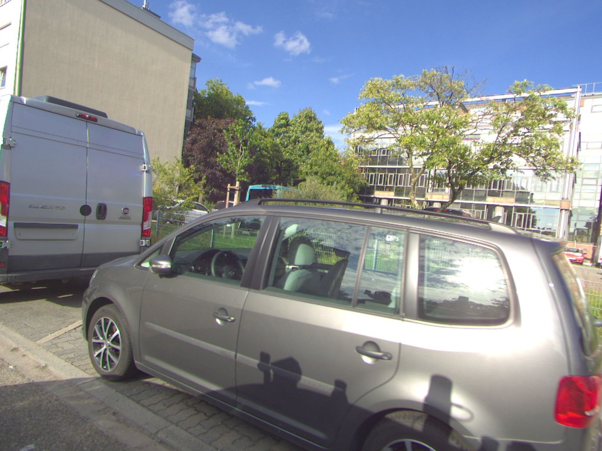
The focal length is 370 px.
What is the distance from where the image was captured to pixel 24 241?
15.0 feet

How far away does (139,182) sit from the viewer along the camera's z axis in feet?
18.9

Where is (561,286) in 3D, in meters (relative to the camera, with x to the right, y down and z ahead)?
(1.13, 0.26, 1.55)

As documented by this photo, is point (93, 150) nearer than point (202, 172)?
Yes

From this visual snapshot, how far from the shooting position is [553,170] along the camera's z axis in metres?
6.38

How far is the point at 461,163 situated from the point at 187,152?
29552 mm

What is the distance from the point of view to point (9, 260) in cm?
446

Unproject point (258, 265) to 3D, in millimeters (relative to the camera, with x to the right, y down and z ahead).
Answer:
(-271, 247, 2409)

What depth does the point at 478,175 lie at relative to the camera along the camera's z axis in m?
8.37

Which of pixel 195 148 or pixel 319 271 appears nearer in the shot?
pixel 319 271

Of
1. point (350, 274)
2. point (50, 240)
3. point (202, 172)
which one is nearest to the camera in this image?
point (350, 274)

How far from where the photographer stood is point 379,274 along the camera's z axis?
3442 mm

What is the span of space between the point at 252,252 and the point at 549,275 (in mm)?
1611

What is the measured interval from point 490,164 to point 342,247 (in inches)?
246

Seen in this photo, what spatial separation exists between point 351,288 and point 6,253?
3.92 metres

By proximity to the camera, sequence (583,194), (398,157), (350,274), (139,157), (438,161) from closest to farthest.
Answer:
1. (350,274)
2. (139,157)
3. (438,161)
4. (398,157)
5. (583,194)

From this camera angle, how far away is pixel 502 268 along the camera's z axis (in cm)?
177

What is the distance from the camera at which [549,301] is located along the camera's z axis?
1583mm

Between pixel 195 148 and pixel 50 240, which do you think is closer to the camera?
pixel 50 240

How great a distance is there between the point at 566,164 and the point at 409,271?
640cm

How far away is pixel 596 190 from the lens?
3804 centimetres

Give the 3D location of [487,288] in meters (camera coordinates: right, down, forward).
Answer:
(0.89, 0.29, 1.71)

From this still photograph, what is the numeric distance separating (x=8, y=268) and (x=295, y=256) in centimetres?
377
